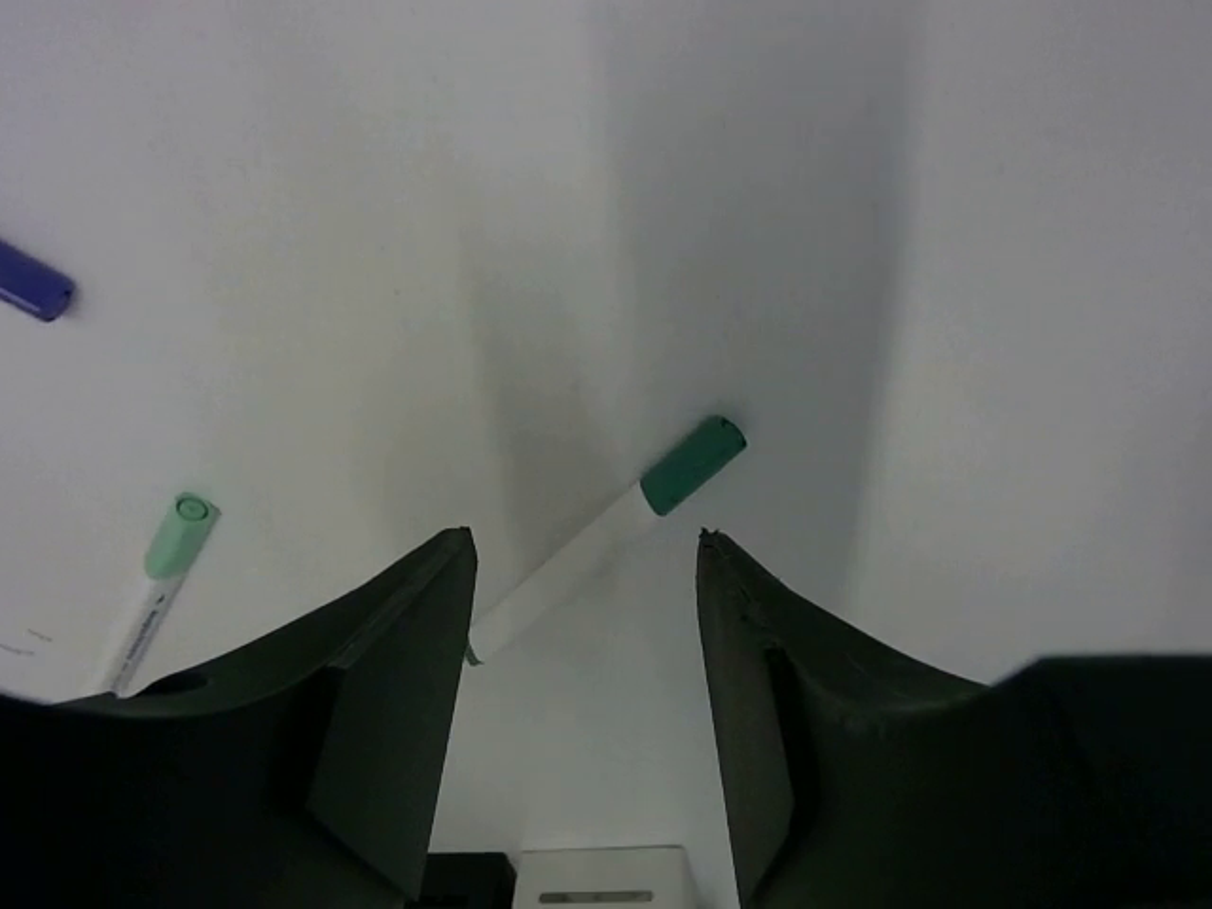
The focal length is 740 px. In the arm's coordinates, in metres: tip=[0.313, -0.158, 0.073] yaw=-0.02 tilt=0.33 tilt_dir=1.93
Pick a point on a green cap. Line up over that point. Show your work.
Green cap: at (701, 455)
Spot straight below the gripper: (615, 405)
Gap right in the picture ~ 0.024 m
Gap up in the picture ~ -0.010 m
Picture right, in the arm's axes = (cos(yaw), sin(yaw)) = (cos(-0.02), sin(-0.02)) = (1.000, -0.020)
Picture up, in the arm's axes = (-sin(yaw), cos(yaw)) = (0.020, 1.000)
Move = gap right * picture right + gap up * picture up = 0.024 * (1.000, -0.020) + (-0.010) * (0.020, 1.000) = (0.024, -0.010) m
Target = tip + move = (0.313, -0.158) + (0.024, -0.010) = (0.337, -0.168) m
Length of the move = sqrt(0.024**2 + (-0.010)**2) = 0.026 m
Lined up before the move (within 0.02 m)? 0.026 >= 0.02, so no
